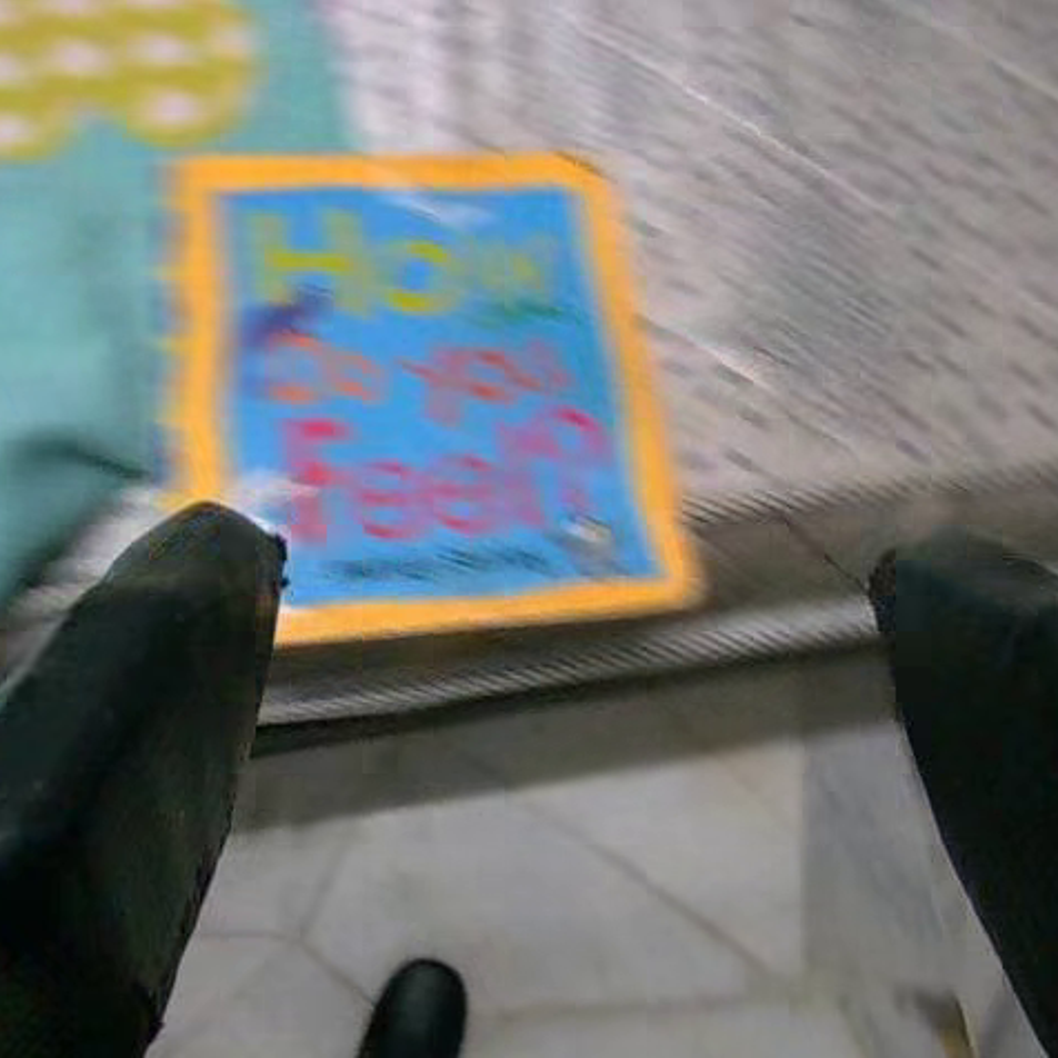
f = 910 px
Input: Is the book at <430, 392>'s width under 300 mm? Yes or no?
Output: Yes
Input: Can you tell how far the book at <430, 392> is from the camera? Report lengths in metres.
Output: 0.293 m
